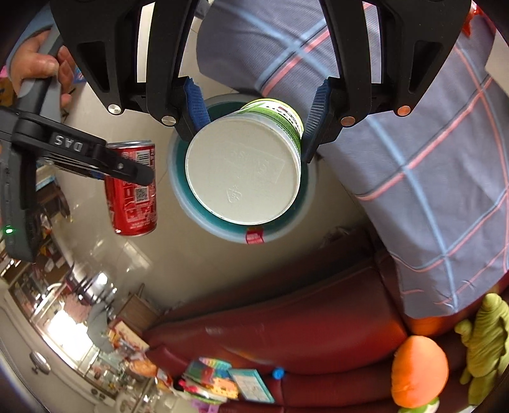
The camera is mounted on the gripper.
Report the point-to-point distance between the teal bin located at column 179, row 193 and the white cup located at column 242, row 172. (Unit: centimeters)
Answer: 26.6
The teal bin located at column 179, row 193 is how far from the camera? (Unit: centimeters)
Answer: 31.2
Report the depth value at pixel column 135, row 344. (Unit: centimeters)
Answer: 102.5
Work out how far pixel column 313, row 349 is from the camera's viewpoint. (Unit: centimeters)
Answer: 49.1
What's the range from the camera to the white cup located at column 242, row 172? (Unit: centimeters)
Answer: 8.1
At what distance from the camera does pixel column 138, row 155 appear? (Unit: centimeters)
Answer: 14.8
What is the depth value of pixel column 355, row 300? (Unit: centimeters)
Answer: 39.2
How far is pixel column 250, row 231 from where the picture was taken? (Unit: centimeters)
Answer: 33.3
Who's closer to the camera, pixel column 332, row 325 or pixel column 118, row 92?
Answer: pixel column 118, row 92
